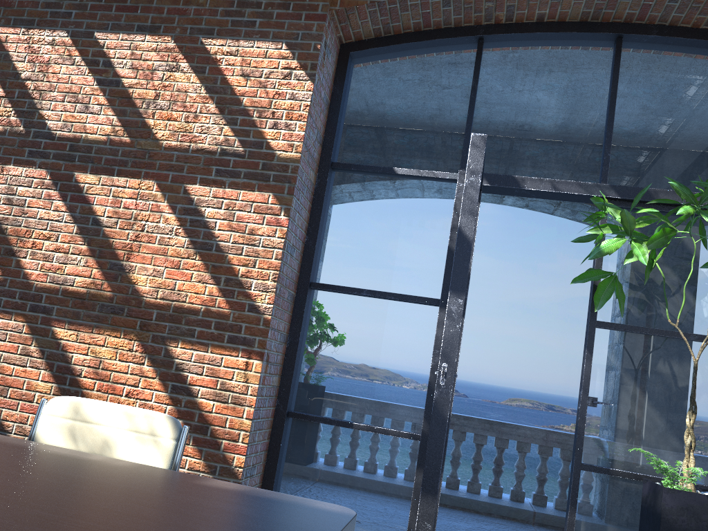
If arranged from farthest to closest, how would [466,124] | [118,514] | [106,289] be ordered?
[466,124]
[106,289]
[118,514]

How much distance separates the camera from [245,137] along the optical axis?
3.74m

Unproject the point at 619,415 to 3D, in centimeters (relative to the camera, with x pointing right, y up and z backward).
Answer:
(153, -72, -355)

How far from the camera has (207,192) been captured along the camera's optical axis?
12.2ft

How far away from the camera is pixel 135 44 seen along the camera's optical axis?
3994 millimetres

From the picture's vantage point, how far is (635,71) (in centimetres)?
387

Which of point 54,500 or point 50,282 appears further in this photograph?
point 50,282

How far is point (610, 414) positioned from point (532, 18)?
2.51 m

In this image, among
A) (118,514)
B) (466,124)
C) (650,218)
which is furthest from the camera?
(466,124)

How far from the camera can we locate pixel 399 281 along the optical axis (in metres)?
3.91

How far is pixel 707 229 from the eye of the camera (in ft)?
11.9

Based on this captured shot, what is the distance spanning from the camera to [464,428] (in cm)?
689

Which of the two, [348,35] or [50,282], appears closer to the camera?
[50,282]

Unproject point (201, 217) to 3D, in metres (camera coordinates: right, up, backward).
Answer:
(-0.92, 0.44, -3.70)

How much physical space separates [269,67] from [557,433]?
4957 millimetres

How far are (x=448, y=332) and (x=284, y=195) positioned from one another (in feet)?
4.38

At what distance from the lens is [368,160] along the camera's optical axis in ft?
13.4

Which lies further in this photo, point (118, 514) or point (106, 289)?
point (106, 289)

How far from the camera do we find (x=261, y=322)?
3517 millimetres

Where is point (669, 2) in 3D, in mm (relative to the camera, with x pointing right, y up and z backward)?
(1858, 1692, -3606)

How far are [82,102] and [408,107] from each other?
84.0 inches

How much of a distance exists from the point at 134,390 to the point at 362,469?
4.72 ft

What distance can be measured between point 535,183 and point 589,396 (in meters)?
1.32
